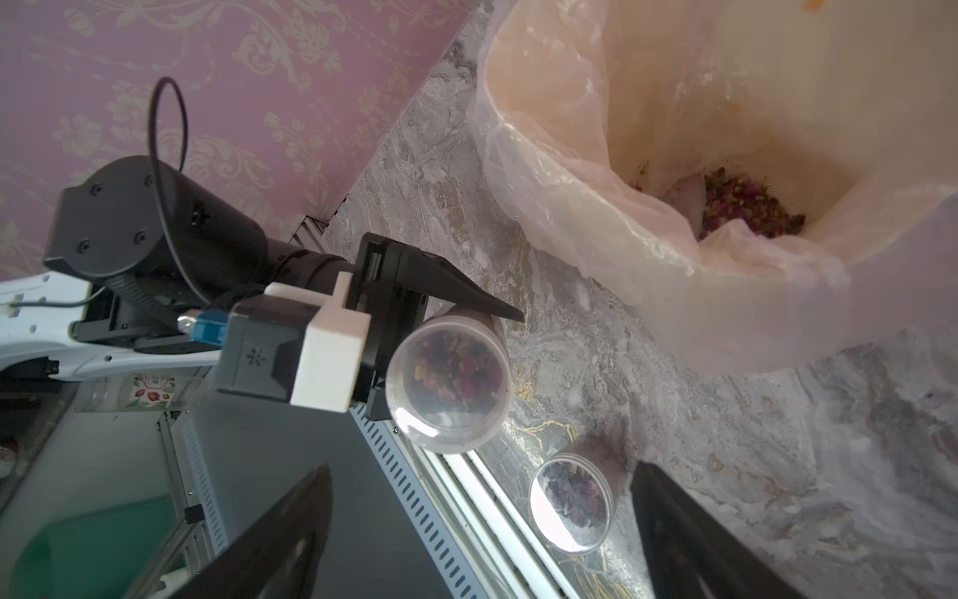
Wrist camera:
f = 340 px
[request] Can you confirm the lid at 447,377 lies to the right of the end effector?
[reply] Nope
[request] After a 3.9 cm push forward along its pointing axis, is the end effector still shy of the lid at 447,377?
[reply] Yep
